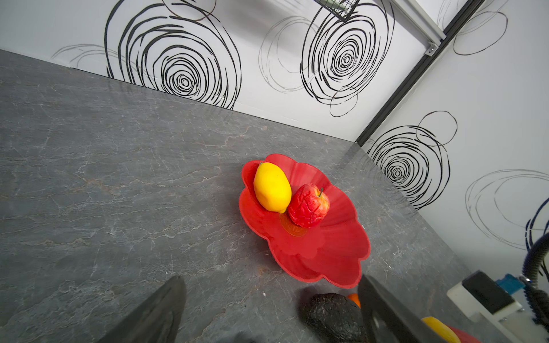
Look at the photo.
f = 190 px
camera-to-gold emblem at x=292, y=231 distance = 351mm.
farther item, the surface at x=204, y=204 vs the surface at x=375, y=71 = The surface at x=375, y=71.
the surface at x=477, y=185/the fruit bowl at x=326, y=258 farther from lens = The surface at x=477, y=185.
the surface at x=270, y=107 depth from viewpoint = 652mm.
